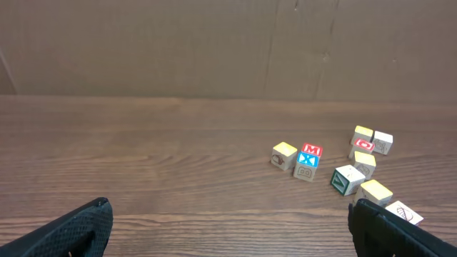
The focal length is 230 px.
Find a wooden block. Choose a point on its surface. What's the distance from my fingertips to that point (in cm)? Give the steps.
Where the fingertips would meet: at (227, 211), depth ≈ 9.5 cm
Wooden block: at (348, 178), depth ≈ 32.6 cm
Ahead = object depth - fingertip depth = 32.6 - 9.5 = 23.1 cm
Right of the fingertips ≈ 16.9 cm
Down from the fingertips ≈ 3.6 cm
Straight-line distance = √(ahead² + right² + down²) = √(23.1² + 16.9² + 3.6²) = 28.8 cm
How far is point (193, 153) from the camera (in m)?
0.399
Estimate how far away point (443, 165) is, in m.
0.406
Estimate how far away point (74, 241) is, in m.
0.072
